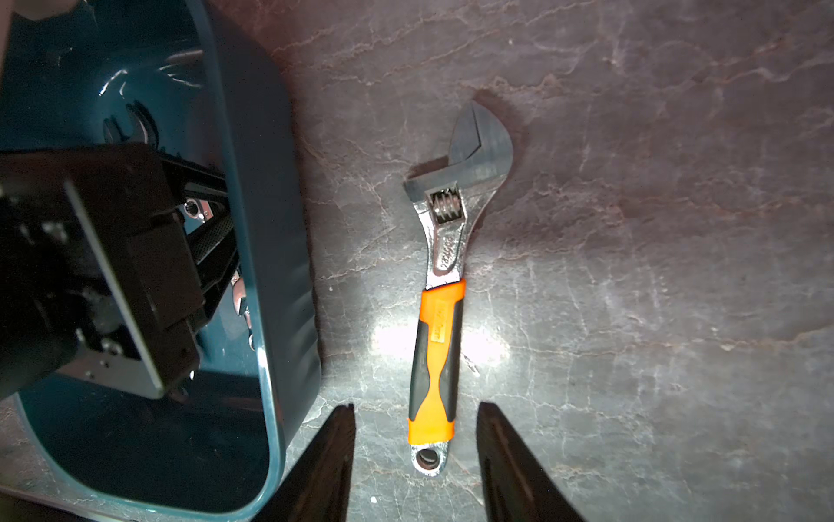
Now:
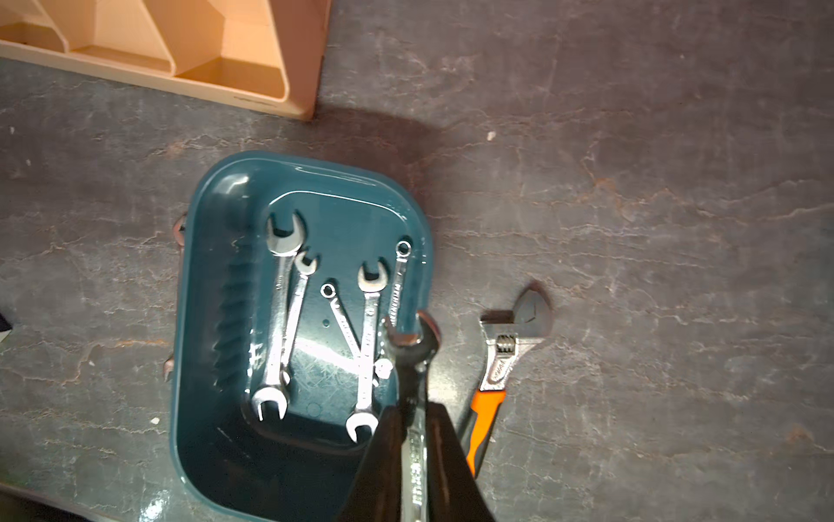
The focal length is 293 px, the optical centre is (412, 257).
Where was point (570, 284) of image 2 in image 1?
[538, 78]
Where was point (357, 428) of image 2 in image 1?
hidden
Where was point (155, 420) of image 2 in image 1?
hidden
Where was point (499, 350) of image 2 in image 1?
[439, 219]
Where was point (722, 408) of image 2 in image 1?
out of view
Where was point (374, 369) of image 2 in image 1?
hidden
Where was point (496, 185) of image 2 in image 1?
out of view
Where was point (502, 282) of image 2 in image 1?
[426, 112]
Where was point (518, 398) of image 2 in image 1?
[494, 293]
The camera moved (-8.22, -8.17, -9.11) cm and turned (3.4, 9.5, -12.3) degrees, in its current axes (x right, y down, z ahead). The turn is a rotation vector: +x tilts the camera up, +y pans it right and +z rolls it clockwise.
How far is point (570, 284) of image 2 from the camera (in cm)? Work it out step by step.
In image 1: (538, 78)
Lens distortion: small, but non-square pixels can throw off triangulation
Estimated depth ≈ 24.8 cm
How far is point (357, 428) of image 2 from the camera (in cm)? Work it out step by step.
In image 1: hidden, so can't triangulate
Estimated depth ≈ 26.5 cm
